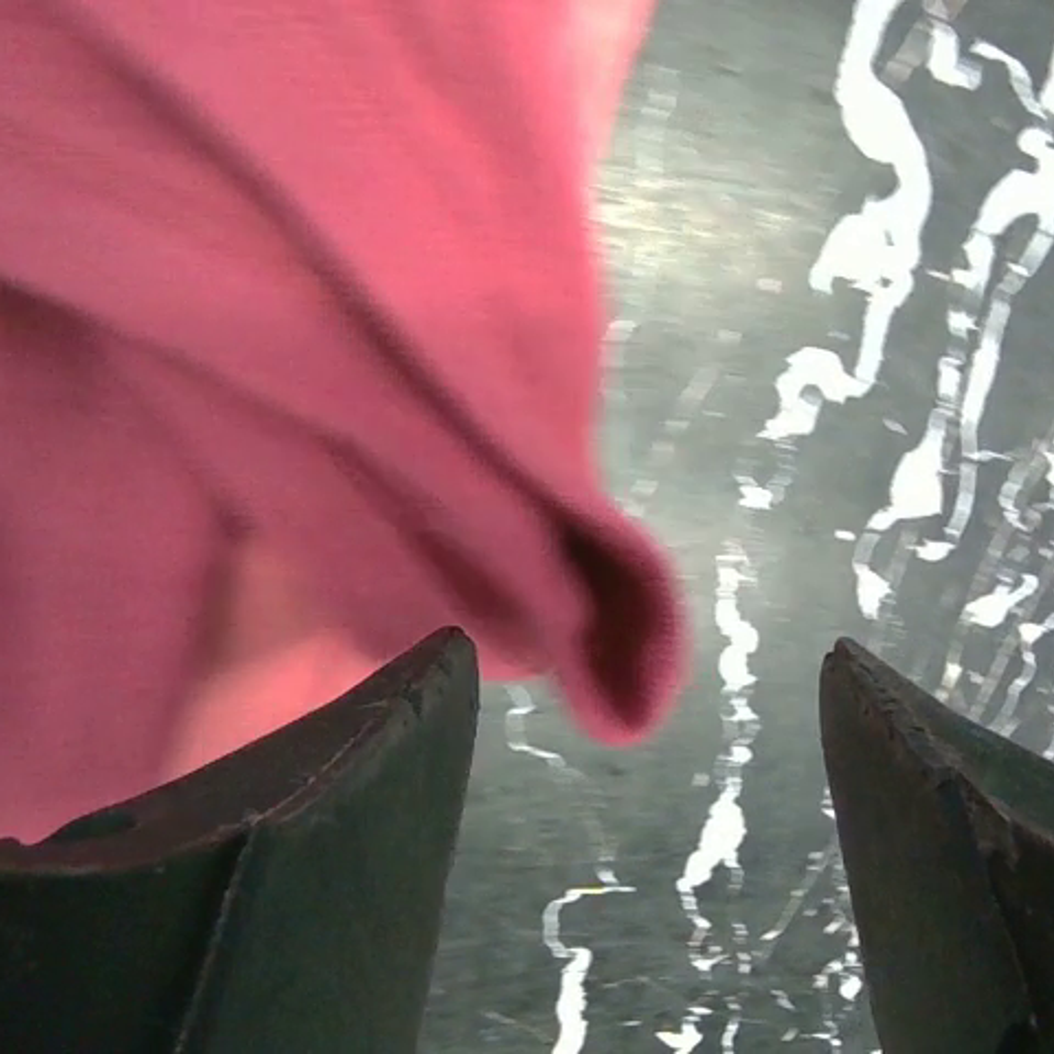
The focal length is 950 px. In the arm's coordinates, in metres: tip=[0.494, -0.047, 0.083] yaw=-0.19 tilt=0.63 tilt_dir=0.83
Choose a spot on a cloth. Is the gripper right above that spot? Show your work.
Cloth: pixel (174, 317)
Spot straight below the gripper: (607, 602)
Error right in the picture ≈ -0.059 m
Error up in the picture ≈ 0.053 m
Picture right, in the arm's axes = (cos(yaw), sin(yaw)) = (cos(-0.19), sin(-0.19)) = (0.982, -0.189)
Picture up, in the arm's axes = (-sin(yaw), cos(yaw)) = (0.189, 0.982)
Move = error right × picture right + error up × picture up = -0.059 × (0.982, -0.189) + 0.053 × (0.189, 0.982) = (-0.048, 0.063) m
New position = tip + move = (0.494, -0.047) + (-0.048, 0.063) = (0.446, 0.016) m
Distance to move = √((-0.048)² + 0.063²) = 0.079 m
Lined up (within 0.02 m)? 0.079 ≥ 0.02, so no
